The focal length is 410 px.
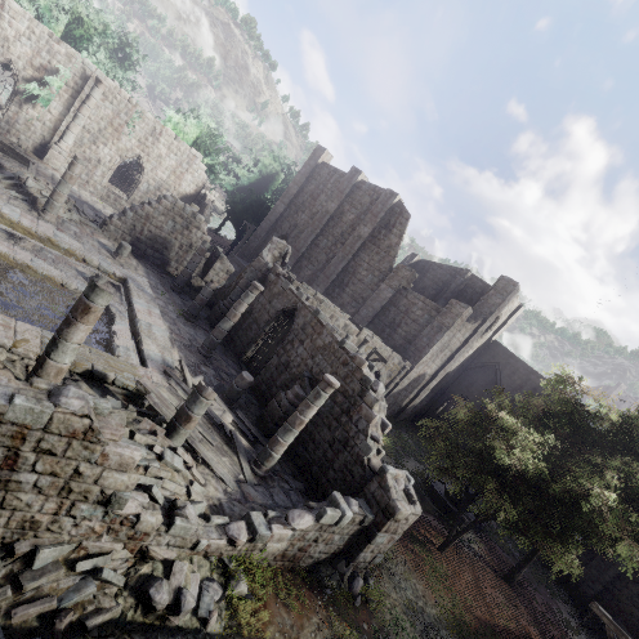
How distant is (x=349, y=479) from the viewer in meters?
13.5

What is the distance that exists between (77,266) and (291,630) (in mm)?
16281

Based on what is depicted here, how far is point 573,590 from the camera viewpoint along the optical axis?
25003mm

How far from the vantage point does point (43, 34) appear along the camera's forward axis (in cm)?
2557

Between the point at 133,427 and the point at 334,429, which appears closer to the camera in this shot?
the point at 133,427

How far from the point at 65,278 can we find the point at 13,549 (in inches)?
465

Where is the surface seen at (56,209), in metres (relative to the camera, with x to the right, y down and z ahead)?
(-12.13, -5.00, 19.05)

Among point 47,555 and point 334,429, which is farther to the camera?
point 334,429

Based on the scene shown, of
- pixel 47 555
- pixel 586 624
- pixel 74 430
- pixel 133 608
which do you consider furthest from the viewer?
pixel 586 624

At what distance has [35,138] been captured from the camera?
2755cm

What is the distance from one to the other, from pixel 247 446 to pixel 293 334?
620 cm

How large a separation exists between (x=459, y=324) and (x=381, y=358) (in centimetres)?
839

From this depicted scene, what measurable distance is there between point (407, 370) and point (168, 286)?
16.4m

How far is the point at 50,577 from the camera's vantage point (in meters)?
6.59

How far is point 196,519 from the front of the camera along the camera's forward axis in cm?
858

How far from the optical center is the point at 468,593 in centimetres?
1659

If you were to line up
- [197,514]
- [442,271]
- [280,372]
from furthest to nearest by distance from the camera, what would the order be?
[442,271] → [280,372] → [197,514]

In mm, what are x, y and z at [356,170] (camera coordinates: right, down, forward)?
(2974, -12143, 35462)

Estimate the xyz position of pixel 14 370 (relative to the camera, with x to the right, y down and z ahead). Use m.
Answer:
(-7.33, 1.24, 9.58)

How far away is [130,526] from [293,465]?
8.16m

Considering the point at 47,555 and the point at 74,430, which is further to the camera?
the point at 47,555

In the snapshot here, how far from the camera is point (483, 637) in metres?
14.5

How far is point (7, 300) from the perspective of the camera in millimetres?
12209
